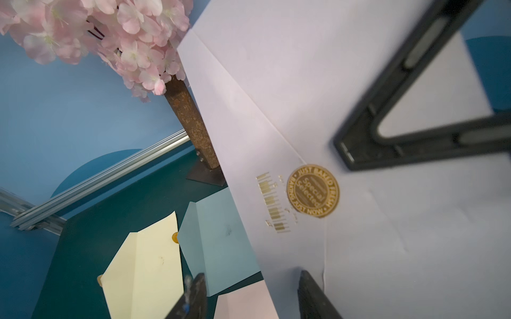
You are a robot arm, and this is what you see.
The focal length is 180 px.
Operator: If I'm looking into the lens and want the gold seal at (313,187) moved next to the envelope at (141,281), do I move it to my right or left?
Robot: right
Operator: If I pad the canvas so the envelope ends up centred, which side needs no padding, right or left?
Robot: right
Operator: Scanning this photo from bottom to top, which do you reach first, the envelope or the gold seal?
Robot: the envelope
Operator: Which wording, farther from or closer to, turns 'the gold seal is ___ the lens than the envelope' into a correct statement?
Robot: closer to
